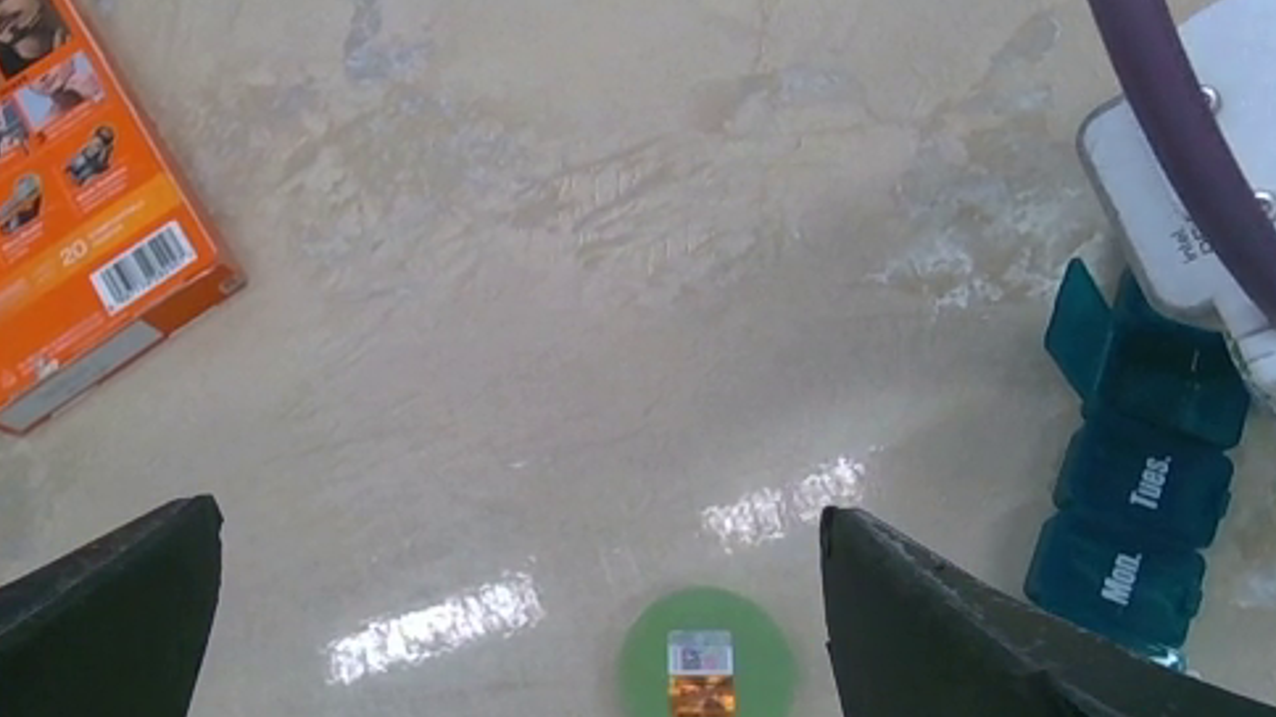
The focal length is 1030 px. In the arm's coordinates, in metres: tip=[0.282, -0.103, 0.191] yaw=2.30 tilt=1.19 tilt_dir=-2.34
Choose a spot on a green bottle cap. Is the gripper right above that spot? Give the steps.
Green bottle cap: at (705, 678)
Spot straight below the gripper: (634, 623)
Error right in the image ≈ 0.020 m
Error up in the image ≈ -0.015 m
Image right, in the arm's axes = (cos(yaw), sin(yaw)) = (cos(2.30), sin(2.30)) = (-0.666, 0.746)
Image up, in the arm's axes = (-sin(yaw), cos(yaw)) = (-0.746, -0.666)
Move = error right × image right + error up × image up = 0.020 × (-0.666, 0.746) + (-0.015) × (-0.746, -0.666) = (-0.002, 0.025) m
New position = tip + move = (0.282, -0.103) + (-0.002, 0.025) = (0.280, -0.078) m
Length of the move = √((-0.002)² + 0.025²) = 0.025 m
Lined up (within 0.02 m)? 0.025 ≥ 0.02, so no
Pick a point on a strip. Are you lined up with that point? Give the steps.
Strip: at (1137, 481)
Spot straight below the gripper: (634, 623)
Error right in the image ≈ 0.142 m
Error up in the image ≈ 0.036 m
Image right, in the arm's axes = (cos(yaw), sin(yaw)) = (cos(2.30), sin(2.30)) = (-0.666, 0.746)
Image up, in the arm's axes = (-sin(yaw), cos(yaw)) = (-0.746, -0.666)
Move = error right × image right + error up × image up = 0.142 × (-0.666, 0.746) + 0.036 × (-0.746, -0.666) = (-0.121, 0.082) m
New position = tip + move = (0.282, -0.103) + (-0.121, 0.082) = (0.161, -0.021) m
Length of the move = √((-0.121)² + 0.082²) = 0.146 m
Lined up (within 0.02 m)? 0.146 ≥ 0.02, so no
